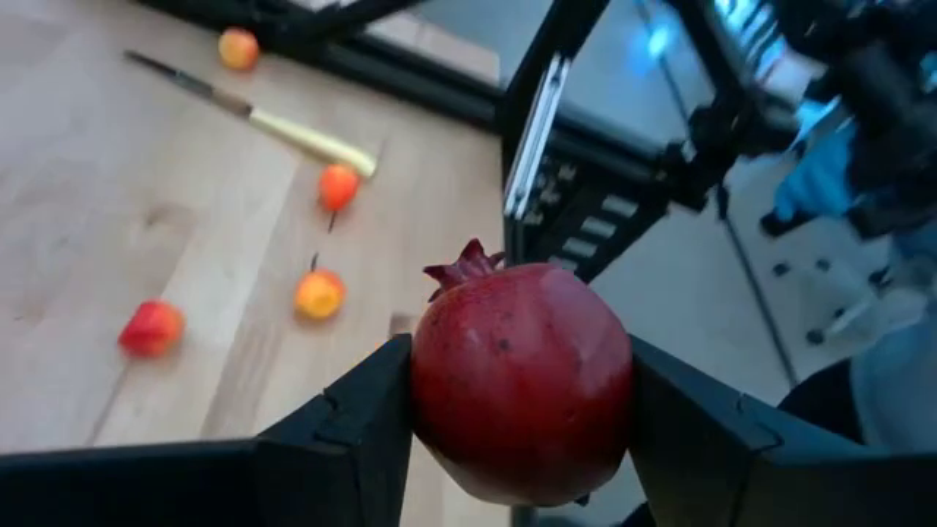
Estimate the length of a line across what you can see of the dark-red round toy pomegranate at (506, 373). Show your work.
Physical size ≈ 4.2 cm
Edge pixels: (412, 367), (631, 381)
Size in the image = √((631 - 412)² + (381 - 367)²) = 219 px
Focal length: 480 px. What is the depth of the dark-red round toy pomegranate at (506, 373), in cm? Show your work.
Distance = focal length × physical size / size in the image = 480 × 4.2 / 219 = 9.2 cm
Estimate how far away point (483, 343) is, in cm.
8.7
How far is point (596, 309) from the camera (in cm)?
9.4
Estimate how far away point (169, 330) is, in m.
0.257
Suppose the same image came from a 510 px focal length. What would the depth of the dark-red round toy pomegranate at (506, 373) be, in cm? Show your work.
Distance = focal length × physical size / size in the image = 510 × 4.2 / 219 = 9.8 cm
